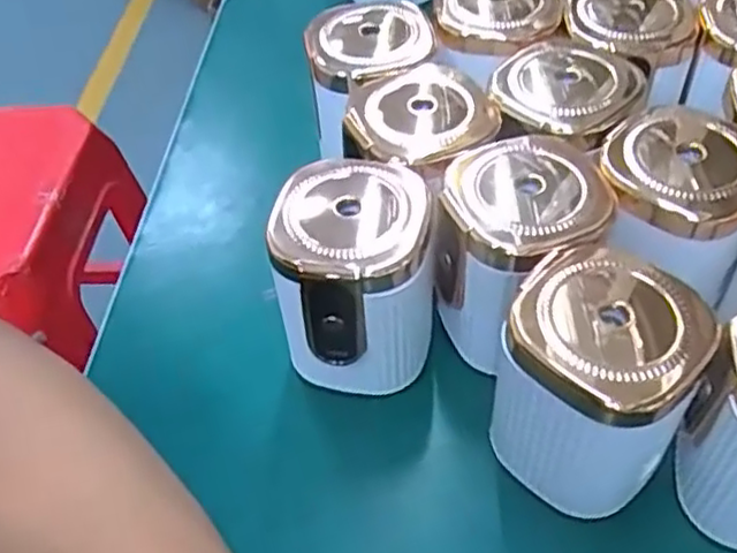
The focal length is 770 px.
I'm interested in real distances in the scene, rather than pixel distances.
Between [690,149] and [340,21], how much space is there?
0.515 feet

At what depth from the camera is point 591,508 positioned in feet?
0.869

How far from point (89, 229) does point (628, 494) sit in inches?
29.17

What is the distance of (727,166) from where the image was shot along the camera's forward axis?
10.51 inches

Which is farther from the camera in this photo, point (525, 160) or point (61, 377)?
point (525, 160)

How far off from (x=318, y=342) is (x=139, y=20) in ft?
6.722

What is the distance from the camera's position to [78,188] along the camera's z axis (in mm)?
832

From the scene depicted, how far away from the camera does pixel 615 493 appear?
0.264m

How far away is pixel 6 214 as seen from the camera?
81.7 centimetres

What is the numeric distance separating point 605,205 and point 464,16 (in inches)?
5.96

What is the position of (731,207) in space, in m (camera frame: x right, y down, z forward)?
(0.121, -0.023, 0.260)

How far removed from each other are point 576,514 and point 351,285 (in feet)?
0.360

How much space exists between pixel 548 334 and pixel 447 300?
0.214 feet

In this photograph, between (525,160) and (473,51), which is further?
(473,51)

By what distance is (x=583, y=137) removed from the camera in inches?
11.41

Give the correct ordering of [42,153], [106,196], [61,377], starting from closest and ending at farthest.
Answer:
1. [61,377]
2. [42,153]
3. [106,196]

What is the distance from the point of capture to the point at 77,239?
84.5 centimetres

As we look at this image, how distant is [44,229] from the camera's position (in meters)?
0.823

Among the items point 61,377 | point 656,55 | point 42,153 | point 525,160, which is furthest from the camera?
point 42,153

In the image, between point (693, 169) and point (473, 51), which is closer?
point (693, 169)

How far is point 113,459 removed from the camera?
22.4 centimetres

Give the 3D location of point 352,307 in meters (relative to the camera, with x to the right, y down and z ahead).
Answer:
(-0.005, 0.010, 0.260)

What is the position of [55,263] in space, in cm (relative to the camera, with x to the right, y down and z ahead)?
(-34.7, -1.5, 85.3)
